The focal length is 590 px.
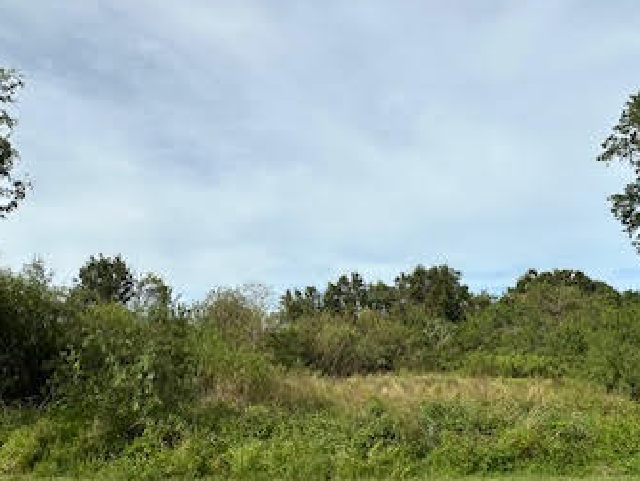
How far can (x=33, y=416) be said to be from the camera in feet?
38.1

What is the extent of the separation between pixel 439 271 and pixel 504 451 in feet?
164

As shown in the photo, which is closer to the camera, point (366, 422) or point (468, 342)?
point (366, 422)

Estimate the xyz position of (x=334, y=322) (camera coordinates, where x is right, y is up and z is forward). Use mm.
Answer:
(803, -4560, 31369)

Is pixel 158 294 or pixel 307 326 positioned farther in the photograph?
pixel 307 326

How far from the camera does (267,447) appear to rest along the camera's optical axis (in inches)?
417

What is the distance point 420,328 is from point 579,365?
46.2 feet

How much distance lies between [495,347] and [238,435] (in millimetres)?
28536

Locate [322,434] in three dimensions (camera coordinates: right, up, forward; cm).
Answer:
(7, -388, 1130)

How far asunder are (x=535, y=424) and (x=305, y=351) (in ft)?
59.7

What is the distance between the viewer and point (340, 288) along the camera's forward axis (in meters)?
63.4

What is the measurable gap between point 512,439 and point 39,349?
42.9 feet

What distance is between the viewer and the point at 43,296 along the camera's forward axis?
686 inches

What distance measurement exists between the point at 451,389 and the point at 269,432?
10.1m

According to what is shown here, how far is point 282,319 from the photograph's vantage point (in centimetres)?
2799

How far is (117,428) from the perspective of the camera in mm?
10996

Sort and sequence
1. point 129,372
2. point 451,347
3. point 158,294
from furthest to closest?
1. point 451,347
2. point 158,294
3. point 129,372

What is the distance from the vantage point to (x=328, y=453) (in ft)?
34.8

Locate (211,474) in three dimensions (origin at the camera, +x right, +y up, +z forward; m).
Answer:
(-1.89, -4.11, 9.88)

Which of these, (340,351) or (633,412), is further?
(340,351)

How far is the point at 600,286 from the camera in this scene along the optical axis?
59.1 meters

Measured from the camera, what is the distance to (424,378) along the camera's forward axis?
1029 inches

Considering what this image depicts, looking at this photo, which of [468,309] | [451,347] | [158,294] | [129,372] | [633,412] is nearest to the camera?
[129,372]
